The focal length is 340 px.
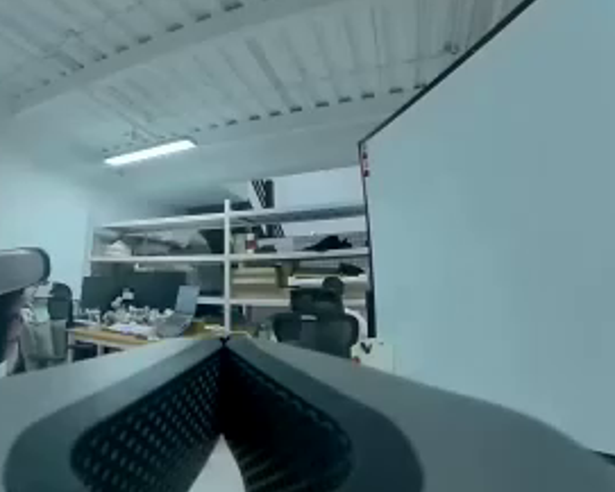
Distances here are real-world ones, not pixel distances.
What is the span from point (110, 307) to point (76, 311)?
0.593m

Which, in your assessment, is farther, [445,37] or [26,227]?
[26,227]

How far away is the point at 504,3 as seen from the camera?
185.8 centimetres

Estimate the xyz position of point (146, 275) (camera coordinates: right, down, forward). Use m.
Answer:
(-1.526, 0.330, 3.096)

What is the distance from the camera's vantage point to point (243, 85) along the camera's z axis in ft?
9.039

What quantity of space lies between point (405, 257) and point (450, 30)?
6.823 feet

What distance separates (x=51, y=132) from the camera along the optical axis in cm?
292.0

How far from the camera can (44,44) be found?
5.762 ft

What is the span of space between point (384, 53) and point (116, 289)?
3329mm

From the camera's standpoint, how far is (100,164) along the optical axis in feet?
12.216

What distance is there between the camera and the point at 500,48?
0.689m

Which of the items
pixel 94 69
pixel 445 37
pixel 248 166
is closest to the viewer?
pixel 94 69

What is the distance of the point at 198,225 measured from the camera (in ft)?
11.962

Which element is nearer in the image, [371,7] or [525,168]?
[525,168]

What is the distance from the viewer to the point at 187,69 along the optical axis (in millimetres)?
2401

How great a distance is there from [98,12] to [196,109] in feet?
4.915

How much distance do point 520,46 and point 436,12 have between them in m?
1.854

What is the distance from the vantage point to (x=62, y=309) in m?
2.627

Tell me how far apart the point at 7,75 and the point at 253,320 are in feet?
11.043

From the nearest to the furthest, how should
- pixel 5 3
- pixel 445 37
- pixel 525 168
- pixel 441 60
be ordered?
pixel 525 168 → pixel 5 3 → pixel 445 37 → pixel 441 60

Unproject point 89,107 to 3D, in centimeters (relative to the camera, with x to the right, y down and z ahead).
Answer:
(-212.3, -132.5, 273.4)

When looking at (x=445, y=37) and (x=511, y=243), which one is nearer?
(x=511, y=243)

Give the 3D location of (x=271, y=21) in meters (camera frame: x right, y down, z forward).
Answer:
(-0.165, -1.321, 1.756)
